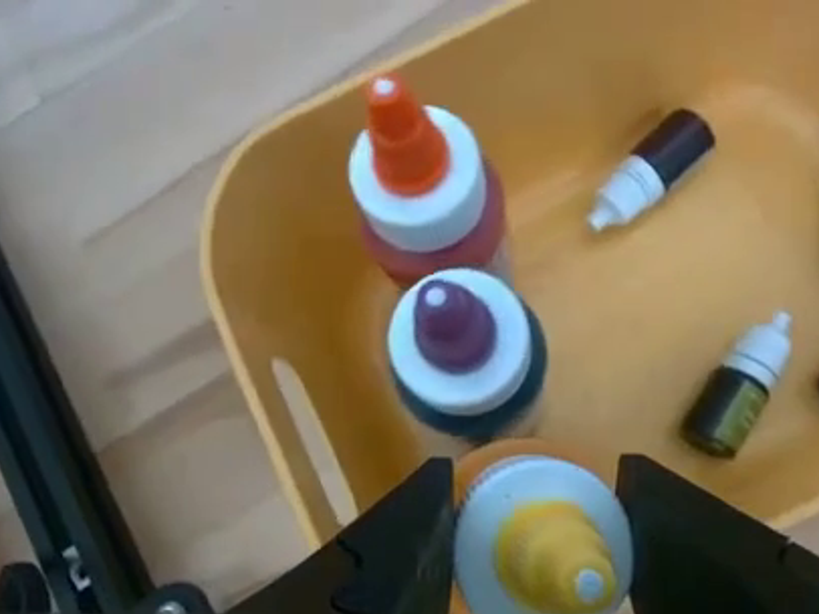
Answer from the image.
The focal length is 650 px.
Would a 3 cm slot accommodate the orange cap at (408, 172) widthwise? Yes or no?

Yes.

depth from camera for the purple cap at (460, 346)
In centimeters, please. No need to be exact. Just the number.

11

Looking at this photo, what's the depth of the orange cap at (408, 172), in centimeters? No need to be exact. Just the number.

12

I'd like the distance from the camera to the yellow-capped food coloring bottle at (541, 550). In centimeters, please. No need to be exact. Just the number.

8

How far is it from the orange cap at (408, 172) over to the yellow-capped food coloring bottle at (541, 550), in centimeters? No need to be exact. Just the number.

7

